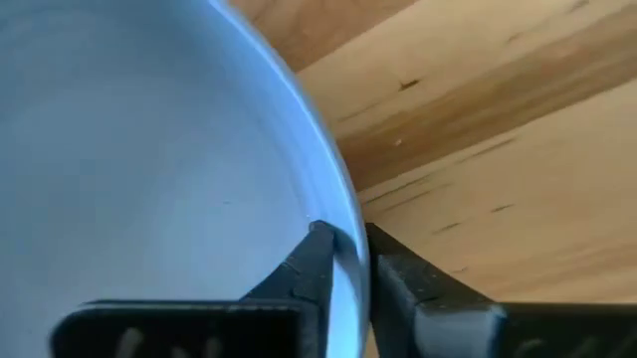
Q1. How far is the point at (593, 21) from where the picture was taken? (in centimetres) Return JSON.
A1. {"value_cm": 7.8}

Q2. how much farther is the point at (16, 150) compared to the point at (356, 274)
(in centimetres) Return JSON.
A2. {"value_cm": 2.6}

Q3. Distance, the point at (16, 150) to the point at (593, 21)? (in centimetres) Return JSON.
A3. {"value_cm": 18.3}

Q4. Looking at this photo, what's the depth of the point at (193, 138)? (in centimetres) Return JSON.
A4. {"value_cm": 10.8}

